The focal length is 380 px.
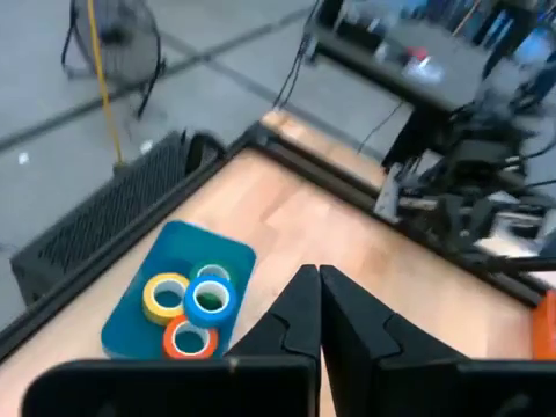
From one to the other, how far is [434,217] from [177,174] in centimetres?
71.7

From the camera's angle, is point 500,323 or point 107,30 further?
point 107,30

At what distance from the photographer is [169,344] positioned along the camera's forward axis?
0.418 meters

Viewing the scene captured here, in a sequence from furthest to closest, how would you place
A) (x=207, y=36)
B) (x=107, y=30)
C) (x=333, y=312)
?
1. (x=207, y=36)
2. (x=107, y=30)
3. (x=333, y=312)

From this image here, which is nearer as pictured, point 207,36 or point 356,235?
point 356,235

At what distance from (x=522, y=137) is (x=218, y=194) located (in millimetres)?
456

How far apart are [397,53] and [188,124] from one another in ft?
4.808

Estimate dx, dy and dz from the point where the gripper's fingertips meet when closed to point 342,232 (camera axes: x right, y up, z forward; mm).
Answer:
(105, -23, 566)

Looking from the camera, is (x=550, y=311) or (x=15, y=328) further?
(x=550, y=311)

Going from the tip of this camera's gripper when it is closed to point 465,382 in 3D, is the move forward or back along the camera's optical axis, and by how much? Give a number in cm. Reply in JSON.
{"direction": "back", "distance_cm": 7.4}

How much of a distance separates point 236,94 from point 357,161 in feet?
6.350

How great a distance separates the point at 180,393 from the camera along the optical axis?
0.117ft

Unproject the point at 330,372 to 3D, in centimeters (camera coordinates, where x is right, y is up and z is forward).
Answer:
(1.3, -3.9, 8.9)

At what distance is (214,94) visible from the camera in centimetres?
250.5

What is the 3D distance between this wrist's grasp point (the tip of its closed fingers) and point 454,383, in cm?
7.3

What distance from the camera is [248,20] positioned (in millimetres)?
3558

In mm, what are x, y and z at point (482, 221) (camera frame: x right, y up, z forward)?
(257, -17, 467)

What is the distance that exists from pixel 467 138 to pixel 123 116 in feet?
6.412

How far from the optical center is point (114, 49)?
205.1cm

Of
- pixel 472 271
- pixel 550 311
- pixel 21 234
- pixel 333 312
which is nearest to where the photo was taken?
pixel 333 312

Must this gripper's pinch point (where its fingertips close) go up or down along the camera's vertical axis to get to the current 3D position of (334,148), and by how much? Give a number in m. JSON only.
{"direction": "up", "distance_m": 0.155}

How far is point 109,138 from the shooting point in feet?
6.285

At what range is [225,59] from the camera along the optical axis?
287.8 centimetres

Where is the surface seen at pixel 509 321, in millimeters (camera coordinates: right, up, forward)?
(404, -197, 644)

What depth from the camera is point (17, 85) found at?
6.490ft

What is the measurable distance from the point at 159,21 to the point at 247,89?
3.330 ft

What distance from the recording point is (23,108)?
6.143 feet
